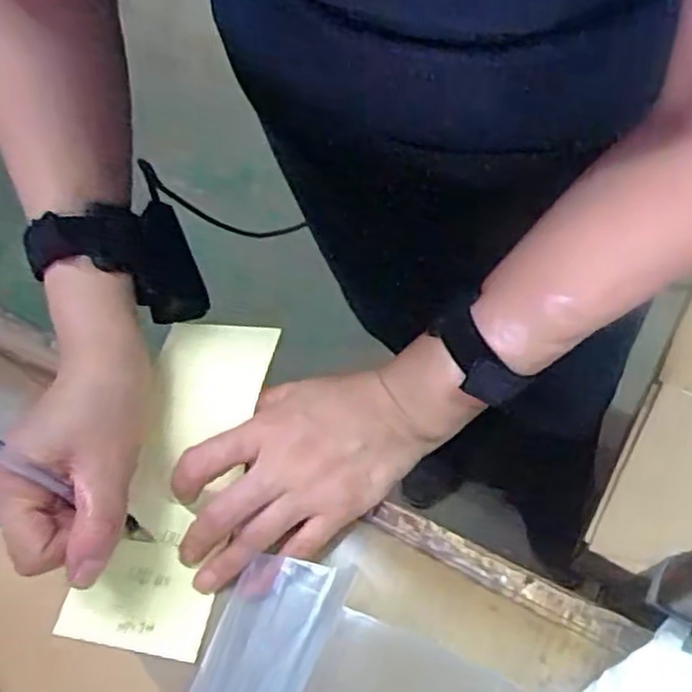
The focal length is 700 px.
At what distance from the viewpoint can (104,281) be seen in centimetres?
40.8

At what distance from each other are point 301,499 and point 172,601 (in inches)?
3.76

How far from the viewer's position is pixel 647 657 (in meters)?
0.311

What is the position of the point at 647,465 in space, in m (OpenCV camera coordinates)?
(0.282, 0.114, 0.607)

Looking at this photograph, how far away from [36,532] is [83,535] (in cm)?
2.0

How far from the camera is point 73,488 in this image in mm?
367

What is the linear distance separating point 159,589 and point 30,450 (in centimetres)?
10.4

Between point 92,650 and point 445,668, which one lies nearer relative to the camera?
point 445,668

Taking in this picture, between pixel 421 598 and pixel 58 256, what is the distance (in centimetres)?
26.1

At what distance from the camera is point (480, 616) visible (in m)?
0.346

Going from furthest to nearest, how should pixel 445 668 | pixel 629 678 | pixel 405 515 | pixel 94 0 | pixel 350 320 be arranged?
pixel 350 320 → pixel 94 0 → pixel 405 515 → pixel 445 668 → pixel 629 678

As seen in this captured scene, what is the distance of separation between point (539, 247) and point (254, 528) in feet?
0.672

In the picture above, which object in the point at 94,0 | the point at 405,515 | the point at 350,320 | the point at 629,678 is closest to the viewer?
the point at 629,678

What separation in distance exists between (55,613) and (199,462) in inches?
4.85

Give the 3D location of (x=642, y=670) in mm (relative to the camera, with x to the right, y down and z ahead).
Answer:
(145, 160, 309)

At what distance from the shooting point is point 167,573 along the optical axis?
0.399 metres

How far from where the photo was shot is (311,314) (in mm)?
1121

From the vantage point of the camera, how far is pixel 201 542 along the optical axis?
38.4 centimetres

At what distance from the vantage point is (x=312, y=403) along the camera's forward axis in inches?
15.52

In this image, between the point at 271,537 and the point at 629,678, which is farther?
the point at 271,537

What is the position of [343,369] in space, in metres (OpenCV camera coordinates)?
(0.005, 0.046, 1.156)

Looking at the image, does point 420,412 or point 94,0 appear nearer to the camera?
point 420,412

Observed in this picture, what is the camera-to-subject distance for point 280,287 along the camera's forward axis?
1.074 m
